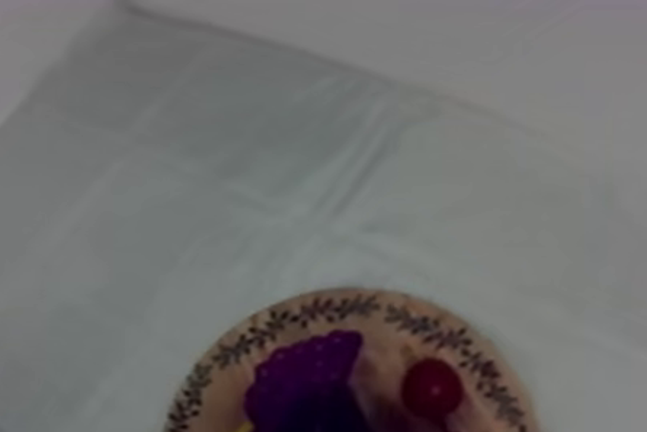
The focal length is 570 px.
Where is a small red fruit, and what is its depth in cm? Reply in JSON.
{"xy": [432, 393], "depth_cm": 40.8}
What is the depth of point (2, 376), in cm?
49.3
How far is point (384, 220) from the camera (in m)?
0.53
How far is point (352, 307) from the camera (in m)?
0.48
